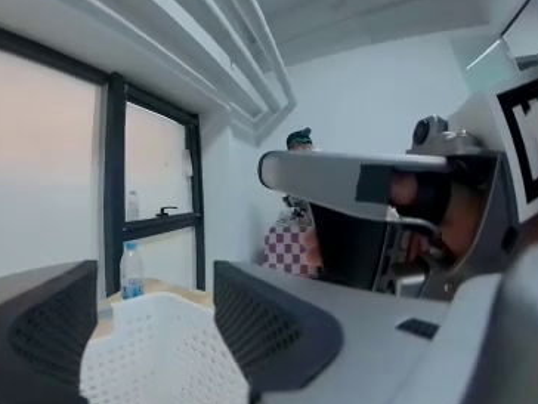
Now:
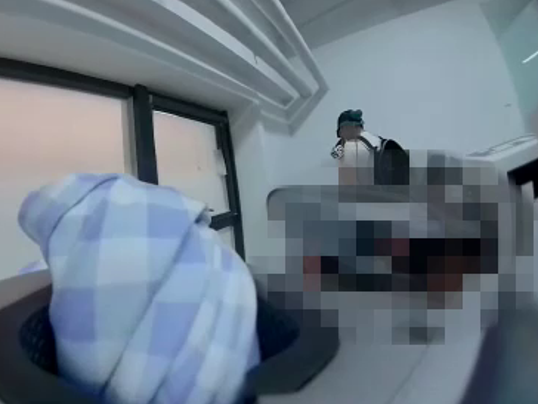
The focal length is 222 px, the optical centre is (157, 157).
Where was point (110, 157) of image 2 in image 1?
[79, 142]
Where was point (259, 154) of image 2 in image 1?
[226, 159]
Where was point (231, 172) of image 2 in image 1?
[197, 173]
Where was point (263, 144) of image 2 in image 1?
[231, 150]
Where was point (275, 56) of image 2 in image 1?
[251, 67]
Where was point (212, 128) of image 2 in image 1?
[182, 127]
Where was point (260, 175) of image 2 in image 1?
[225, 180]
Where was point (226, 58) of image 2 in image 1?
[204, 61]
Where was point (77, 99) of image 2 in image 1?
[53, 78]
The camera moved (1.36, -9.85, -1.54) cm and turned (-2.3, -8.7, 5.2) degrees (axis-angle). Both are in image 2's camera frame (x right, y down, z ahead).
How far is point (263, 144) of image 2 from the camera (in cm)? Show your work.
In image 1: (231, 150)
Lens distortion: too large to triangulate
Estimated depth: about 168.1 cm
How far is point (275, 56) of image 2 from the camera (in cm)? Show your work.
In image 1: (251, 67)
Lens distortion: too large to triangulate
Estimated depth: about 142.6 cm
